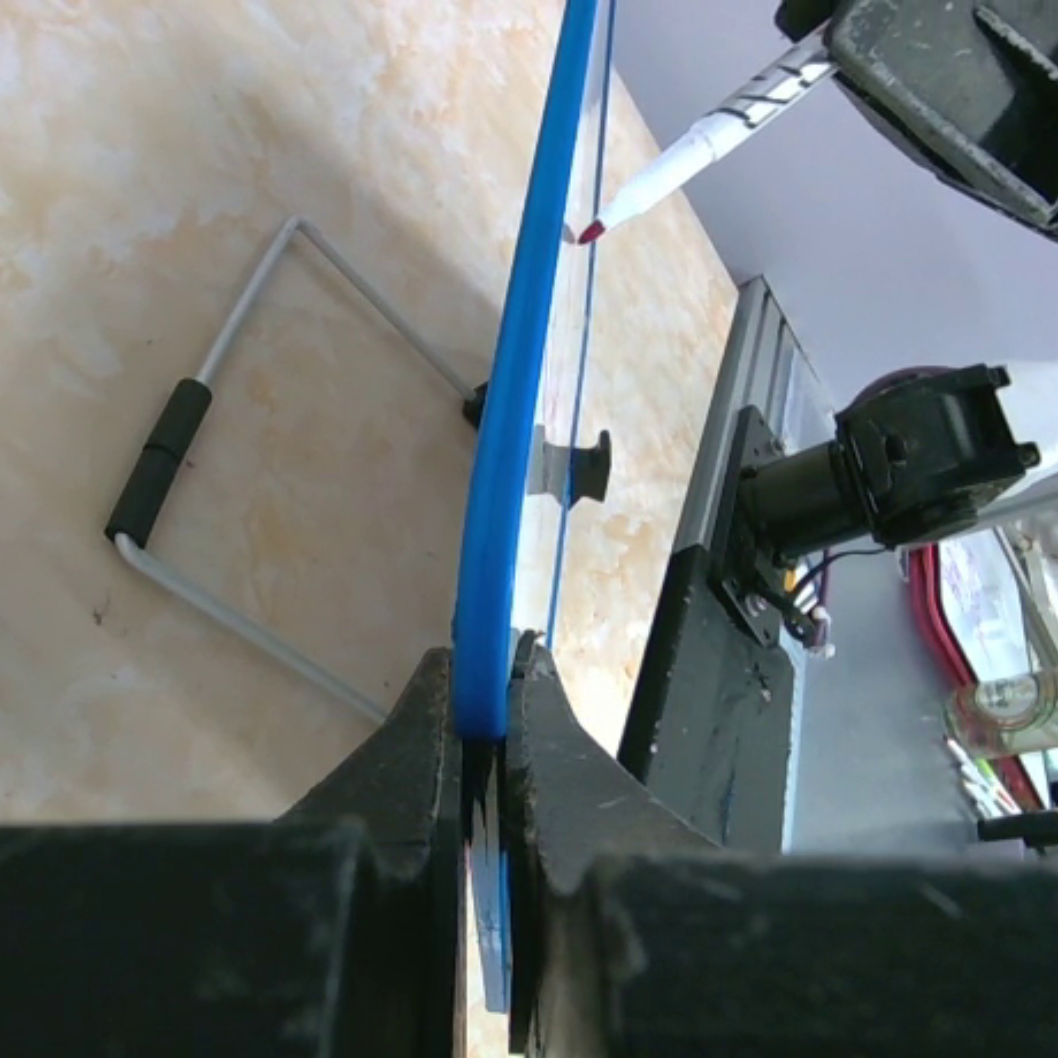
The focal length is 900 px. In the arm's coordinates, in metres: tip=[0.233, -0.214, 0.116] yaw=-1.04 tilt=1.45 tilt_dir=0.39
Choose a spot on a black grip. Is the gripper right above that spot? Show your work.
Black grip: at (134, 516)
Going straight down, the gripper lands at: (151, 785)
Gap right in the image ≈ -0.022 m
Gap up in the image ≈ 0.064 m
Image right, in the arm's axes = (cos(yaw), sin(yaw)) = (cos(-1.04), sin(-1.04)) = (0.506, -0.862)
Image up, in the arm's axes = (-sin(yaw), cos(yaw)) = (0.862, 0.506)
Move = gap right * image right + gap up * image up = -0.022 * (0.506, -0.862) + 0.064 * (0.862, 0.506) = (0.044, 0.051) m
Goal = tip + move = (0.233, -0.214) + (0.044, 0.051) = (0.277, -0.163) m
Length of the move = sqrt(0.044^2 + 0.051^2) = 0.067 m
Lined up (within 0.02 m)? 0.067 >= 0.02, so no
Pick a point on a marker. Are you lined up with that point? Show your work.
Marker: at (803, 67)
Going straight down, the gripper lands at: (151, 785)
Gap right in the image ≈ 0.032 m
Gap up in the image ≈ 0.134 m
Image right, in the arm's axes = (cos(yaw), sin(yaw)) = (cos(-1.04), sin(-1.04)) = (0.506, -0.862)
Image up, in the arm's axes = (-sin(yaw), cos(yaw)) = (0.862, 0.506)
Move = gap right * image right + gap up * image up = 0.032 * (0.506, -0.862) + 0.134 * (0.862, 0.506) = (0.132, 0.040) m
Goal = tip + move = (0.233, -0.214) + (0.132, 0.040) = (0.365, -0.174) m
Length of the move = sqrt(0.132^2 + 0.040^2) = 0.138 m
Lined up (within 0.02 m)? 0.138 >= 0.02, so no
